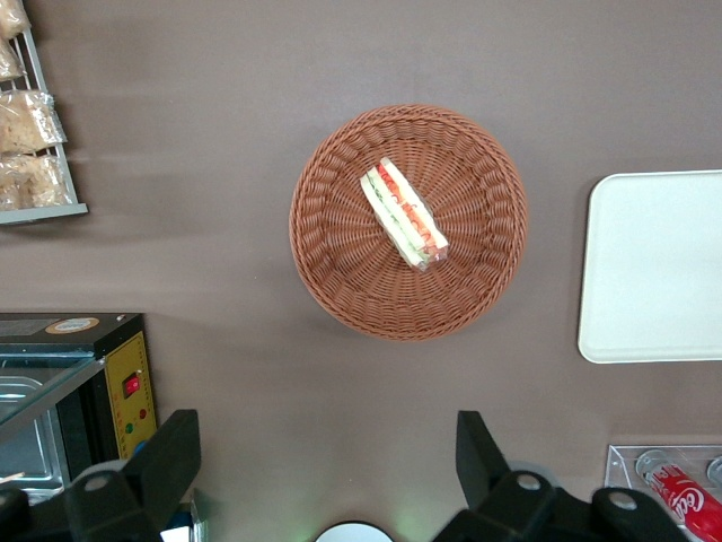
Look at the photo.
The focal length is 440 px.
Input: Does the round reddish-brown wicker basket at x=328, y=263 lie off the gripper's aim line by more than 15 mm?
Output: Yes
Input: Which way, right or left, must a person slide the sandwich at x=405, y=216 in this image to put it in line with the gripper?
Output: left
